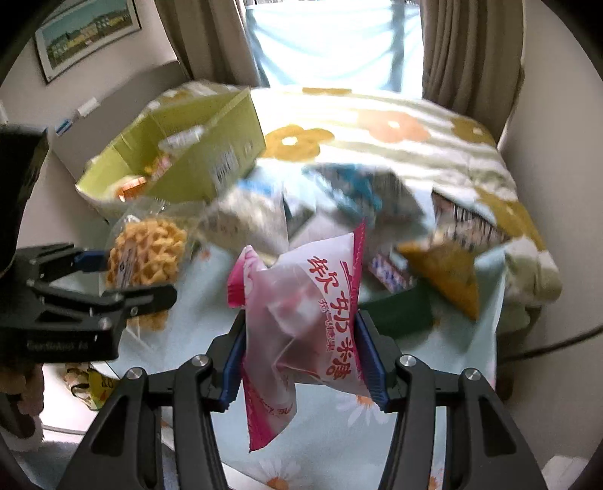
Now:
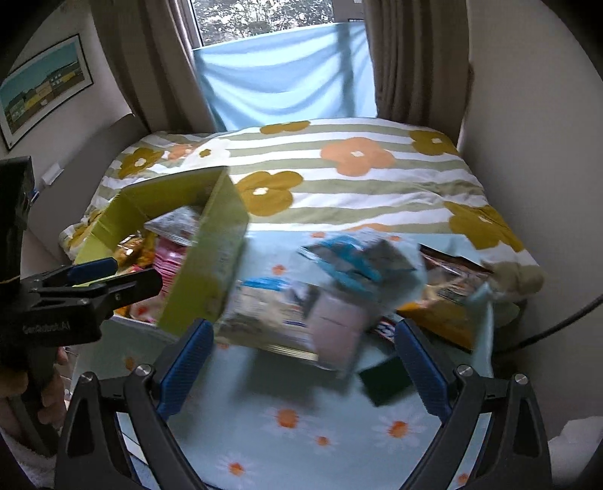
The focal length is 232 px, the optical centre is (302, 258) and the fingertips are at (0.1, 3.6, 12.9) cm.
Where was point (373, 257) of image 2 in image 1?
[378, 185]
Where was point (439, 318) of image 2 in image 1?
[440, 267]
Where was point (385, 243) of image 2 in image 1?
[393, 176]
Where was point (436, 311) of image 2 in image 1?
[439, 257]
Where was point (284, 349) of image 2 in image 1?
[256, 254]
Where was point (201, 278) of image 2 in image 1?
[195, 172]
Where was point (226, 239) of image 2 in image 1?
[233, 151]
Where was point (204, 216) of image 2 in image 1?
[213, 121]
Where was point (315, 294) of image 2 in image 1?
[309, 214]
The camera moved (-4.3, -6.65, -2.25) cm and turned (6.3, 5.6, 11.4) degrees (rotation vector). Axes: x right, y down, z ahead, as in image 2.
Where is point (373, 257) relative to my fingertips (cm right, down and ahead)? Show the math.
Same point in image 1: (378, 185)
Lens distortion: too large to triangulate
Depth ~ 28.0 cm
Right of the camera ~ 8.9 cm
Down from the camera ~ -0.1 cm
Offset = (right, down, depth) - fingertips = (8.9, -0.1, 28.0) - (0.1, 3.6, 12.9) = (8.8, -3.7, 15.1) cm
Between the fingers? no
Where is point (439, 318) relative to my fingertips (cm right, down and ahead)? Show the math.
Same point in image 1: (440, 267)
Lens distortion: too large to triangulate
Depth ~ 23.4 cm
Right of the camera ~ 16.3 cm
Down from the camera ~ 7.2 cm
Offset = (right, down, depth) - fingertips = (16.3, 7.2, 23.4) - (0.1, 3.6, 12.9) = (16.2, 3.6, 10.5) cm
Between the fingers? no
